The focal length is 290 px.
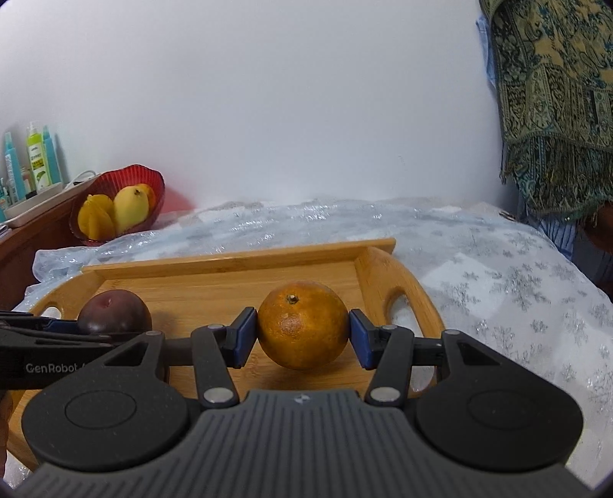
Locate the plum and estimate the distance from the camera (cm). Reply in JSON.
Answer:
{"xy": [114, 310], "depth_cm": 16.7}

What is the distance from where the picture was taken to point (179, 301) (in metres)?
0.245

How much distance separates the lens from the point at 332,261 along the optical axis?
273 mm

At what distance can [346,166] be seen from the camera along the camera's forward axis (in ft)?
1.800

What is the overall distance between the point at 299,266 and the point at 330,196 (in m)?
0.335

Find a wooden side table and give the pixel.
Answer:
(34, 238)

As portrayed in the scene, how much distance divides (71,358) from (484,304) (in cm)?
28.4

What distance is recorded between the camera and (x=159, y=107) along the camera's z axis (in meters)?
0.517

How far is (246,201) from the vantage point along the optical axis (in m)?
0.602

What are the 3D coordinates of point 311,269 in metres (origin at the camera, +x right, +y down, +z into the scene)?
(0.007, 0.024, 0.268)

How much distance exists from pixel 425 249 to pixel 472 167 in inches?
13.65

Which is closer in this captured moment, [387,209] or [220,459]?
[220,459]

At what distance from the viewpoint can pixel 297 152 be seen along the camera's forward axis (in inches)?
21.48

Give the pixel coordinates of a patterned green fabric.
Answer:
(555, 107)

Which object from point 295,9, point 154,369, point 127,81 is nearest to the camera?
point 154,369

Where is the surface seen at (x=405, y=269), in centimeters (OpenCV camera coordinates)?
(7.5, 1.9, 20.1)

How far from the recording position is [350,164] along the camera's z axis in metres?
0.547

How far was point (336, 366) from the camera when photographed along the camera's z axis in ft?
0.547

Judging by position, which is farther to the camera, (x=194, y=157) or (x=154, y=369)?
(x=194, y=157)

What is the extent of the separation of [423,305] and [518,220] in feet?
1.144

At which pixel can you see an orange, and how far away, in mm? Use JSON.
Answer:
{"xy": [302, 323], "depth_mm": 124}
